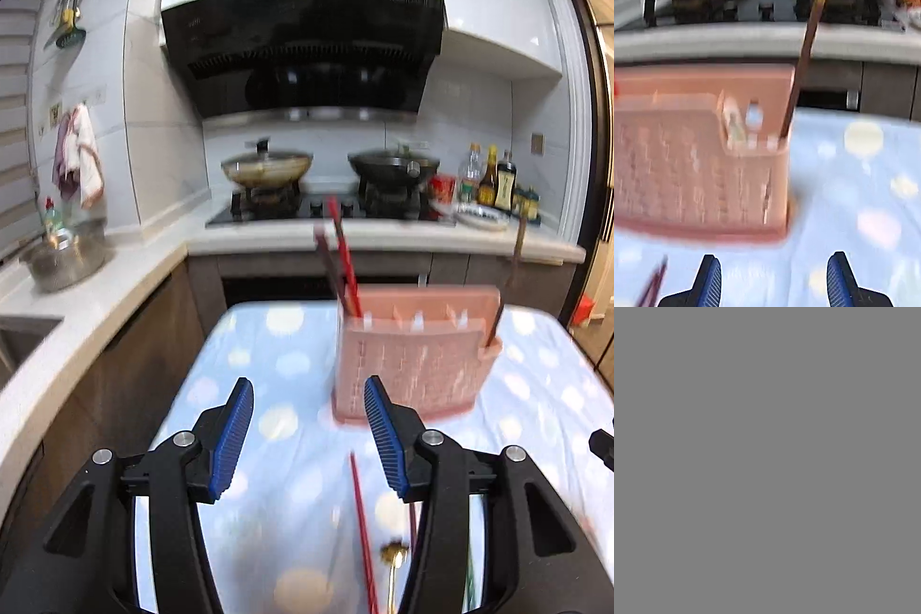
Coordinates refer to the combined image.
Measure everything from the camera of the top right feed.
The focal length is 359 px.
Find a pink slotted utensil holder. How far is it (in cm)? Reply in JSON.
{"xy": [685, 159], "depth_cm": 27.7}
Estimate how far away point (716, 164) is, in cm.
28.0
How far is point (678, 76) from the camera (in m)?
0.304
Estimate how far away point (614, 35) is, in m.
0.839
